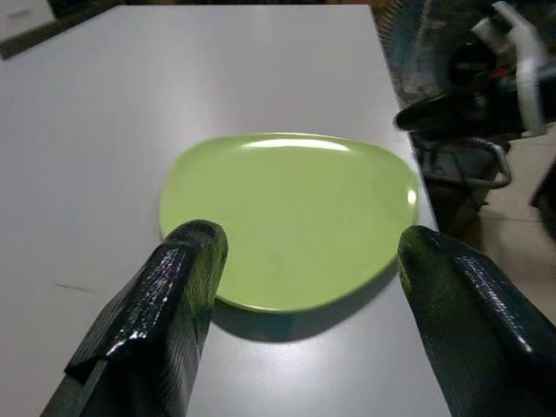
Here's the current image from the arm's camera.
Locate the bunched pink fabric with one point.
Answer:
I can't find the bunched pink fabric in this picture.
